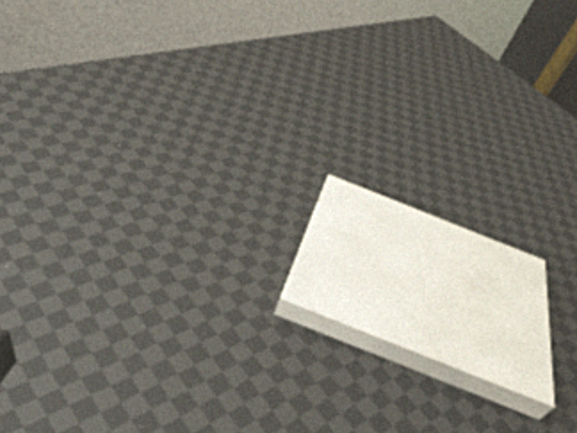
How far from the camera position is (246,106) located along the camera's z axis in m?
0.618

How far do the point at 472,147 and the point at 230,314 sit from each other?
0.399 meters

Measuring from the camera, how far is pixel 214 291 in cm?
43.3

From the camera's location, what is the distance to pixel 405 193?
1.910 ft

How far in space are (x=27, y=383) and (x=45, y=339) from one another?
1.29 inches

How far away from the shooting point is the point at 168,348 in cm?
38.8

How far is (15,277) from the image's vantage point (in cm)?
39.8

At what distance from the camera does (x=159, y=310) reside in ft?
1.338

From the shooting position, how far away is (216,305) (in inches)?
16.68

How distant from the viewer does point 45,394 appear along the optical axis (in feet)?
1.129

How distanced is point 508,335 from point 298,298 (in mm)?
174

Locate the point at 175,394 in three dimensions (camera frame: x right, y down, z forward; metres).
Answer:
(-0.074, 0.116, 0.365)

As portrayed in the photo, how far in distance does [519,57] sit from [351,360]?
7.735 ft

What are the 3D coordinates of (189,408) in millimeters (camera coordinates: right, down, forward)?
(-64, 124, 361)

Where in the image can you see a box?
(424, 296)
